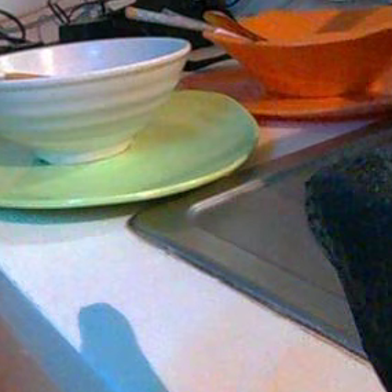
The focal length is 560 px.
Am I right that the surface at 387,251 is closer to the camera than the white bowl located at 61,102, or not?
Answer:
Yep
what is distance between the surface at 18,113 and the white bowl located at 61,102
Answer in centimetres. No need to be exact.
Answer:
3
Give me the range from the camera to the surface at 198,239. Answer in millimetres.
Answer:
256
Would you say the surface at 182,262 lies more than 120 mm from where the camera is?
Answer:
Yep
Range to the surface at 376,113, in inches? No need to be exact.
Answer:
16
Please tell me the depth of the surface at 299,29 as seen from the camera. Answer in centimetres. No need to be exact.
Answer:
54
